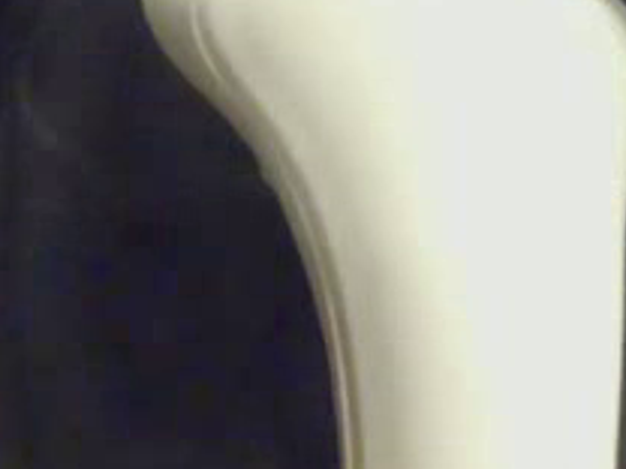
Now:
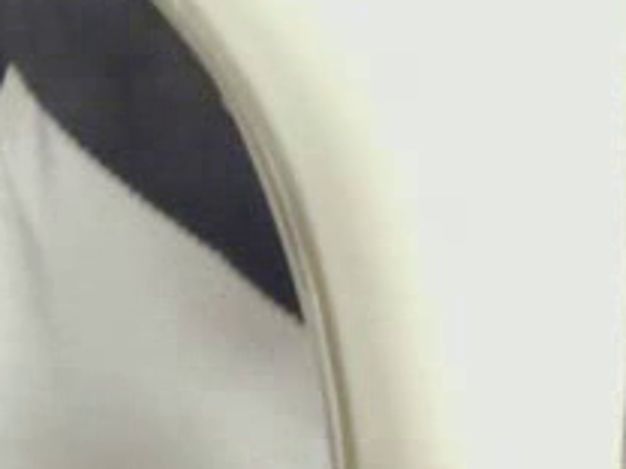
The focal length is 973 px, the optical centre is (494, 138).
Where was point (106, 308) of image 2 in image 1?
out of view
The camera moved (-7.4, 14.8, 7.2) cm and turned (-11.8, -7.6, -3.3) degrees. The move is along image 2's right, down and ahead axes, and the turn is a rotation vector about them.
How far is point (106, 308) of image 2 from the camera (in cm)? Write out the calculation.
Match in image 1: out of view, so can't triangulate
Estimated depth ≈ 21.8 cm
